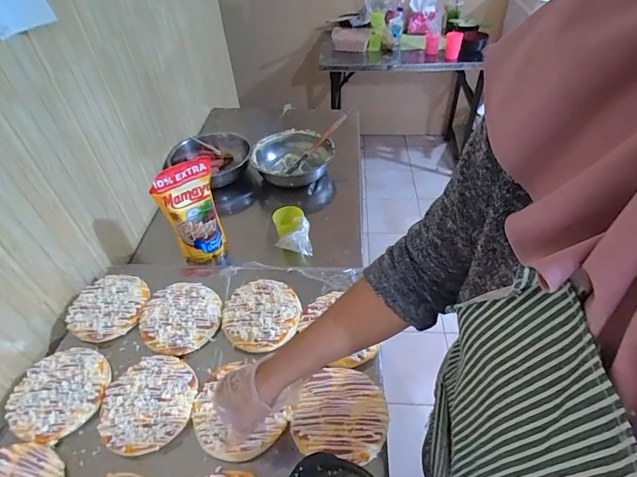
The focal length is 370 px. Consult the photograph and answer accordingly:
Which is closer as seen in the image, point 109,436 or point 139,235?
point 109,436

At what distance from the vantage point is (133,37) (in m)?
0.976

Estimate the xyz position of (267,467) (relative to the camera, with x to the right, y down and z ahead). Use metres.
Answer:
(-0.089, 0.401, 0.645)

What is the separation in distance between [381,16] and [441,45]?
375 millimetres

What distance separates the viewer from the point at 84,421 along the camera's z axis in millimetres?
587

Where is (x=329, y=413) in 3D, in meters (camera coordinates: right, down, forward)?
(0.018, 0.270, 0.568)

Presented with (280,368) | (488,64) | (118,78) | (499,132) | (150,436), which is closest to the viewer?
(499,132)

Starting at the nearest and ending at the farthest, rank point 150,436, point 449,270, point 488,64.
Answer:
point 488,64, point 449,270, point 150,436

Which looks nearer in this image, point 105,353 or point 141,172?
point 105,353

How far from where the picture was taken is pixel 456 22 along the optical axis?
213.0 centimetres

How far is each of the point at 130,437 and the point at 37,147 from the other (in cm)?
53.1

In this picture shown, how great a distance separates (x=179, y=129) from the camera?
4.362ft

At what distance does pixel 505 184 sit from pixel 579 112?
61mm

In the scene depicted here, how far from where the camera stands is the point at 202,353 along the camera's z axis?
2.212 feet

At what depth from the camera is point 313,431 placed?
553 mm

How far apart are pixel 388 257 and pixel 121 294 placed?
58.4cm

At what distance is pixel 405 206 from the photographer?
2.147 meters

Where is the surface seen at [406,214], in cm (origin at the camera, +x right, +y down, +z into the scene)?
(50.9, -13.8, 211.7)

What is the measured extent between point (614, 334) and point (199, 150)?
1241 millimetres

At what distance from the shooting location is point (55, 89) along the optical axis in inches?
28.33

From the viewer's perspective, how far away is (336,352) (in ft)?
1.483

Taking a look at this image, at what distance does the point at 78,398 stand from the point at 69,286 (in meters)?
0.252
